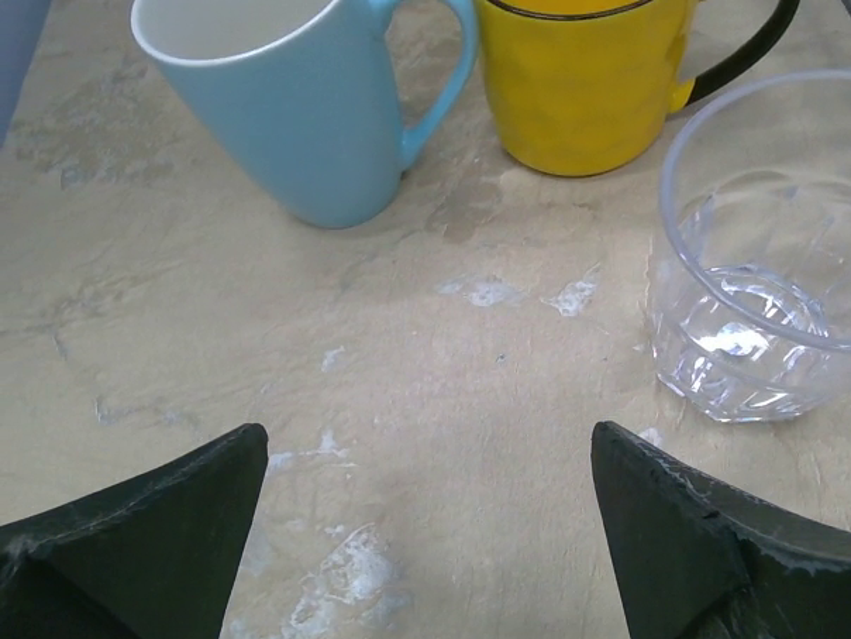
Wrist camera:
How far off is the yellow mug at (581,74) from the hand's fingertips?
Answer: 0.142 meters
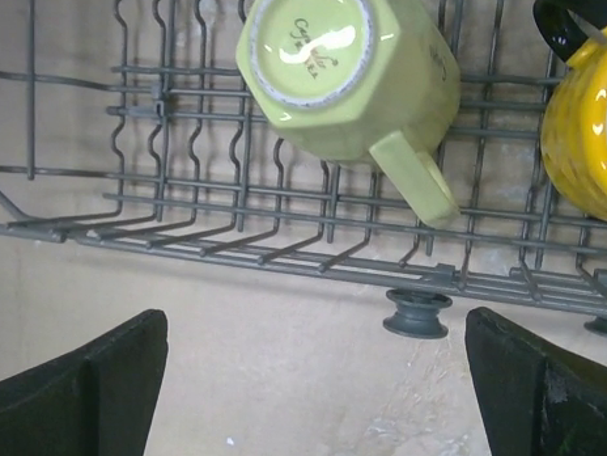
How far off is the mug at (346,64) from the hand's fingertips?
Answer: 0.089 meters
